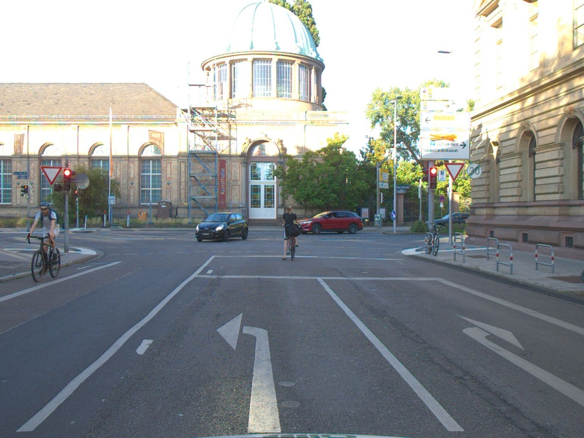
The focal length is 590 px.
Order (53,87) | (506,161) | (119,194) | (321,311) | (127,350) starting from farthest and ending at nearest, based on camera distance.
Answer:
(53,87) → (119,194) → (506,161) → (321,311) → (127,350)

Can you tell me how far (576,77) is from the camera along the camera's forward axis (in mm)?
18685

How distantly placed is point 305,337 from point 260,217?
50.0 m

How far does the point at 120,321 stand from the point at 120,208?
5090cm

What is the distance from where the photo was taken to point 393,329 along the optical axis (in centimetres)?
792

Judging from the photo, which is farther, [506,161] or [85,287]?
[506,161]

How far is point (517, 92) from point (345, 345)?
59.9 ft

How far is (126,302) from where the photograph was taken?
1021 centimetres

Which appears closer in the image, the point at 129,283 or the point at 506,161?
the point at 129,283

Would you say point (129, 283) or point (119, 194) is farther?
point (119, 194)

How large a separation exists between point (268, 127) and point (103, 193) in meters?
16.5

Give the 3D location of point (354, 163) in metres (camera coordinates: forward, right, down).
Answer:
(51.69, 5.43, -4.60)

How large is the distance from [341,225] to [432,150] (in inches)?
696

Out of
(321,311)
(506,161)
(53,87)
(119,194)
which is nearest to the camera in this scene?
(321,311)

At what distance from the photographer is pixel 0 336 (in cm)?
741

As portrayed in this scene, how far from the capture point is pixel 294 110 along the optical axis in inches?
2342

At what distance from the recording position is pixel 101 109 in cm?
5931

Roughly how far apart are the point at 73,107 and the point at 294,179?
24616 mm

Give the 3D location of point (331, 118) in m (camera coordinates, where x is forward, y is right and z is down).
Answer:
(56.99, 3.84, -9.27)

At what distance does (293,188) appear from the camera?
5262 cm

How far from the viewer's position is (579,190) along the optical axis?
19.6 meters

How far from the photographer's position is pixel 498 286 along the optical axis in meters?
13.1

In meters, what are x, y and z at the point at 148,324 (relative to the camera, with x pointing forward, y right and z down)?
(8.02, -1.97, 1.38)
